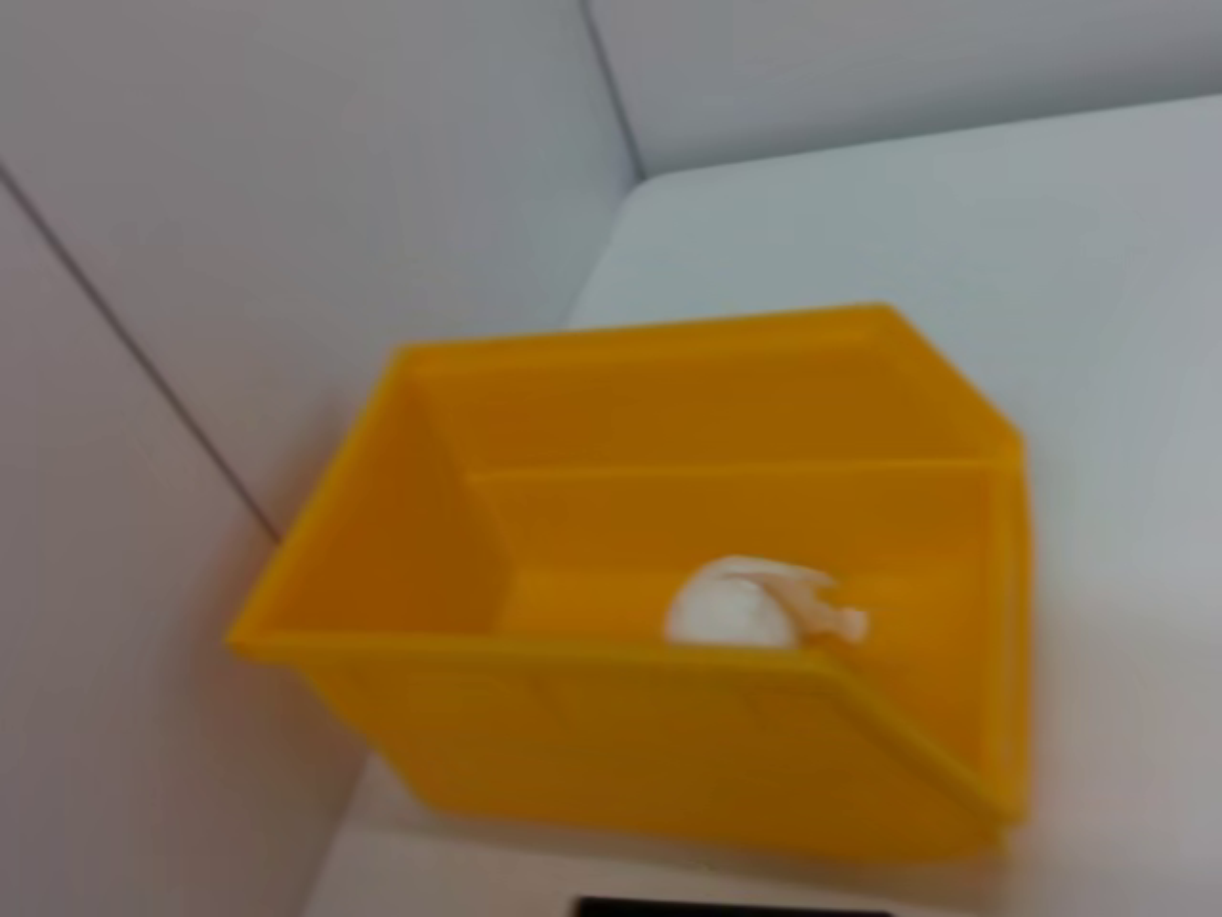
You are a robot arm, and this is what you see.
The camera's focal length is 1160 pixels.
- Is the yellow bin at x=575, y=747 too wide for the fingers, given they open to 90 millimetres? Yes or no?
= Yes
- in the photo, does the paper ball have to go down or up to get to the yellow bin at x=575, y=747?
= down
